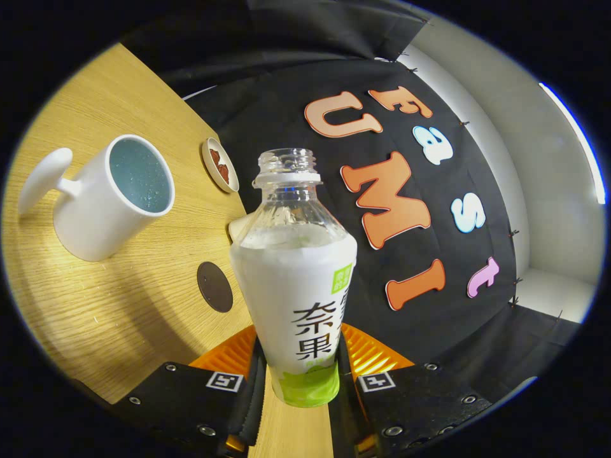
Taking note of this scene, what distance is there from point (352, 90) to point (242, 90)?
18.99 inches

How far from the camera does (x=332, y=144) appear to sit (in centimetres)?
69.0

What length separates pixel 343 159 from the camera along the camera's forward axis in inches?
27.03

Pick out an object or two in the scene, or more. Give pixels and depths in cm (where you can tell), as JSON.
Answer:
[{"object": "wooden table", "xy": [100, 305]}, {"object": "bottle", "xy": [298, 280], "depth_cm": 7.4}, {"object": "small dish", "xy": [219, 165]}, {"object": "white cup", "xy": [110, 197]}, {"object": "dark round coaster", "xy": [214, 287]}]

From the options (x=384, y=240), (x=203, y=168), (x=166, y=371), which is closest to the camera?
(x=166, y=371)

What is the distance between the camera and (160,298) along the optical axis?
183 millimetres

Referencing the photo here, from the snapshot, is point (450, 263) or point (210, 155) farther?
point (450, 263)

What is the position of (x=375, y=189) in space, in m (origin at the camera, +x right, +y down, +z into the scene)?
(0.240, -0.155, 0.674)

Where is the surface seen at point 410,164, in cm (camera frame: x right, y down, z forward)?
(39.9, -28.7, 69.2)

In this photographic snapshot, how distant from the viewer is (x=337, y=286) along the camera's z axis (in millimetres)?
82

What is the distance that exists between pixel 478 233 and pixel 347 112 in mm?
821

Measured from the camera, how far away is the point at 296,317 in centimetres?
8.0

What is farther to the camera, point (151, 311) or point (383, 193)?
point (383, 193)

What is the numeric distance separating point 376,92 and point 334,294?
1036 mm

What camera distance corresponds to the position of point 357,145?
0.690 meters

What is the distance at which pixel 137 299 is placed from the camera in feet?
0.486

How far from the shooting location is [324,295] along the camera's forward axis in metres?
0.079

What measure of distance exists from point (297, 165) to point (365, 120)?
0.804 m
